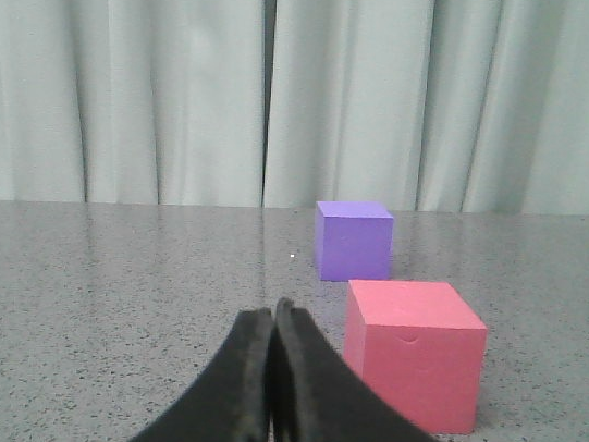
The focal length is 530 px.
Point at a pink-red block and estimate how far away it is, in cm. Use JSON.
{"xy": [415, 340], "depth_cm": 26.7}
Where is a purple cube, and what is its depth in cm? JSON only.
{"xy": [352, 229], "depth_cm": 46.7}
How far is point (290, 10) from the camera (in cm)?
66.5
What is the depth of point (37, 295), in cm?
44.3
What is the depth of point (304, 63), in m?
0.691
